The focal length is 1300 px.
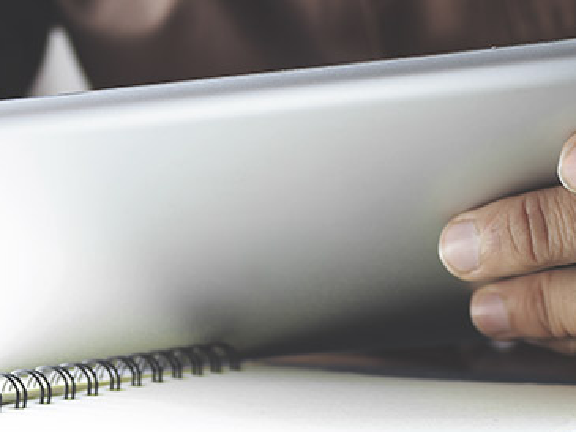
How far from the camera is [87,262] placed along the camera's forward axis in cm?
47

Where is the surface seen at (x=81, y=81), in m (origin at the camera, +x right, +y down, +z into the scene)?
(-0.28, -0.18, 1.73)

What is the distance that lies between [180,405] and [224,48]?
66 centimetres

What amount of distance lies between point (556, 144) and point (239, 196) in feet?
0.33

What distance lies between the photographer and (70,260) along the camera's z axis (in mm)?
472

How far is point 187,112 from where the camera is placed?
38cm

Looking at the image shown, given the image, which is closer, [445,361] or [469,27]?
[445,361]

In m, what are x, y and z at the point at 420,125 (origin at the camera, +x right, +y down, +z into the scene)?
(0.04, -0.03, 0.38)

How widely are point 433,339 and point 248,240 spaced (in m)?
0.15

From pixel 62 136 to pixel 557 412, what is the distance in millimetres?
182

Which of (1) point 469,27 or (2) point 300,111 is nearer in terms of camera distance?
(2) point 300,111

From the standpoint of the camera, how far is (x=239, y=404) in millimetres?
430

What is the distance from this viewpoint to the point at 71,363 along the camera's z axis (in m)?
0.49

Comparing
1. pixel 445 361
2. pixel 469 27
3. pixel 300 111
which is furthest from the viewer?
pixel 469 27

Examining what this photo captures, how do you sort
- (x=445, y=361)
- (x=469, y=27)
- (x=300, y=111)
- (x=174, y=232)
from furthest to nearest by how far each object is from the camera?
1. (x=469, y=27)
2. (x=445, y=361)
3. (x=174, y=232)
4. (x=300, y=111)

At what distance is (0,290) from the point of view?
493 mm

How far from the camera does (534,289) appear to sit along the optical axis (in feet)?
1.61

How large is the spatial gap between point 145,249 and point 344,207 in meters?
0.08

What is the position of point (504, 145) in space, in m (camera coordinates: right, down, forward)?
(0.07, -0.02, 0.41)

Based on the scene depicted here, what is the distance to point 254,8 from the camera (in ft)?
3.45

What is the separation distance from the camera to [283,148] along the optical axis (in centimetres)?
40
